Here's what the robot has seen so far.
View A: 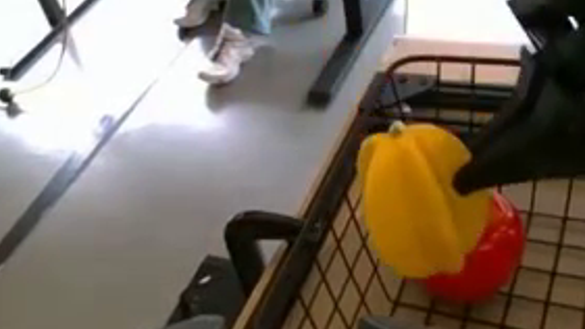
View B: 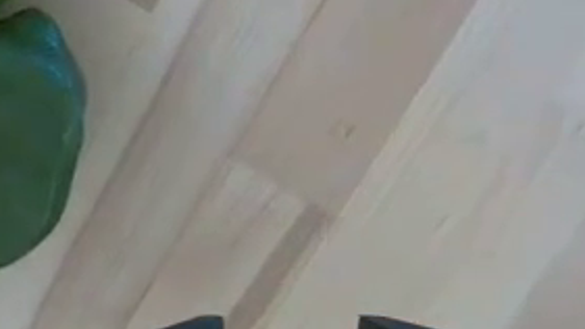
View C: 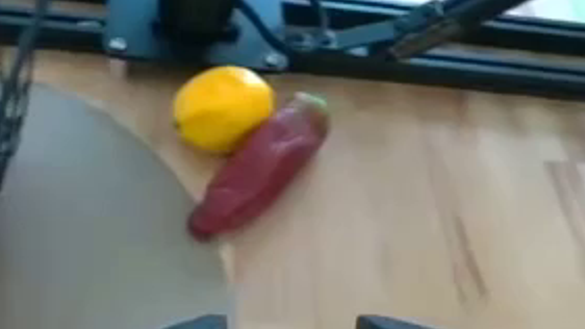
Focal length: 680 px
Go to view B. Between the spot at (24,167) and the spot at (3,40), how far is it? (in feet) About 0.1 ft.
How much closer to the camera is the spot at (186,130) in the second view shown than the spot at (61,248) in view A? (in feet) 5.3 ft.
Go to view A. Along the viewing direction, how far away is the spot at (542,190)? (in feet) About 1.9 ft.
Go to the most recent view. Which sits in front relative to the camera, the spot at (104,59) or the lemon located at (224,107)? The lemon located at (224,107).
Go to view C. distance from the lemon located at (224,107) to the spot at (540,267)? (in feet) About 0.8 ft.
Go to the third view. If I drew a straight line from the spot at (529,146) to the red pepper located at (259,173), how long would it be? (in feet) About 0.8 ft.
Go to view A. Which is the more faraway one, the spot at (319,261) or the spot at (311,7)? The spot at (311,7).
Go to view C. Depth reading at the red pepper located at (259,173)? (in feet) About 1.4 ft.
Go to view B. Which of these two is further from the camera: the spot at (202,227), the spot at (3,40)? The spot at (202,227).
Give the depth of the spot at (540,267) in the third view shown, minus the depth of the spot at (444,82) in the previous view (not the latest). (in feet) 0.7 ft.
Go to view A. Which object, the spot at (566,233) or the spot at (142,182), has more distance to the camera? The spot at (142,182).
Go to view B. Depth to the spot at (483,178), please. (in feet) About 0.9 ft.
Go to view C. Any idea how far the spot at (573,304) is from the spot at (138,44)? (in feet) About 1.1 ft.
